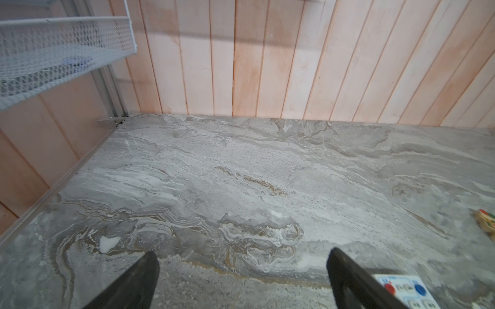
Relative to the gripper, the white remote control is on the right.
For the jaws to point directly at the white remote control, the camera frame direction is down.
